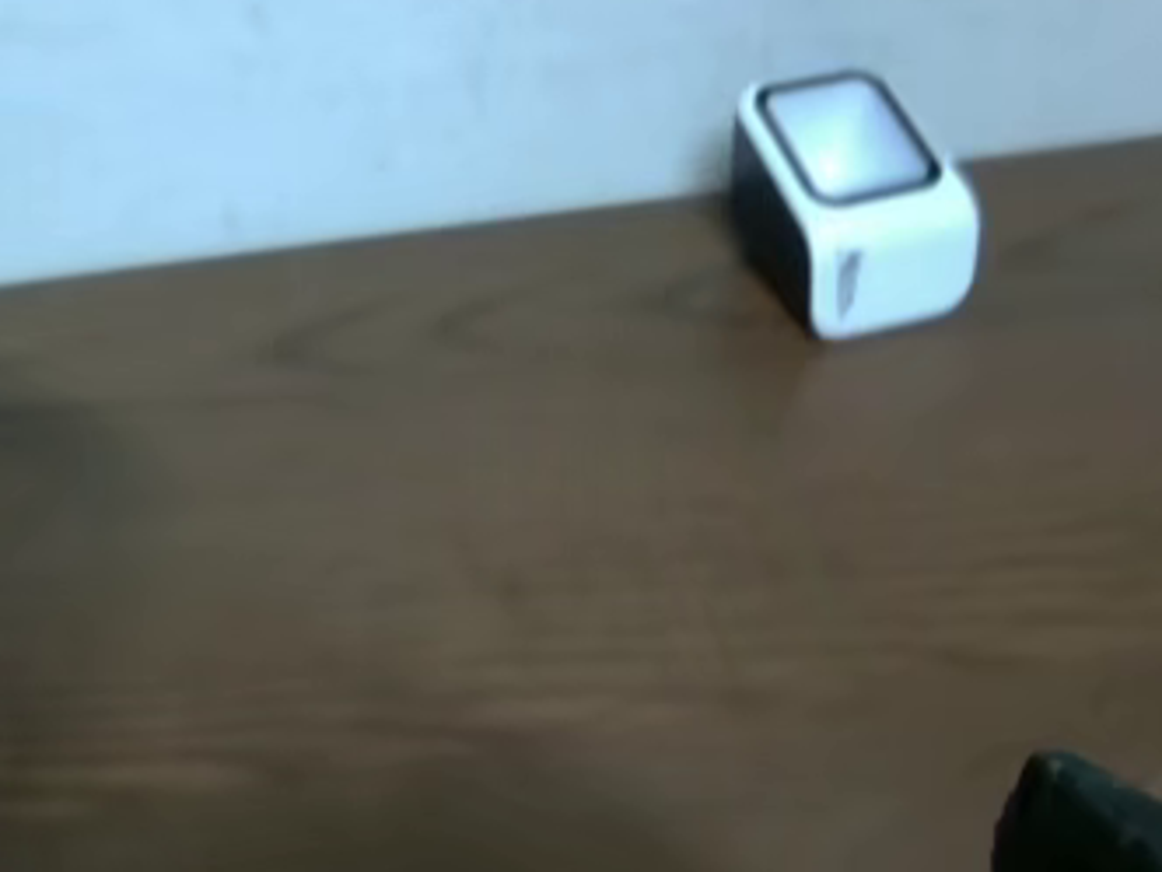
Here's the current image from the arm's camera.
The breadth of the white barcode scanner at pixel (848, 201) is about 0.111 meters.
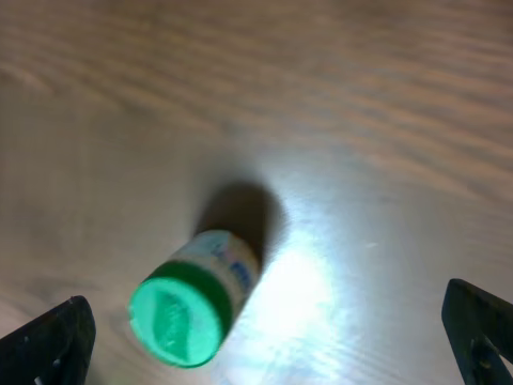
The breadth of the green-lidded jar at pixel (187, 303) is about 0.058 meters.
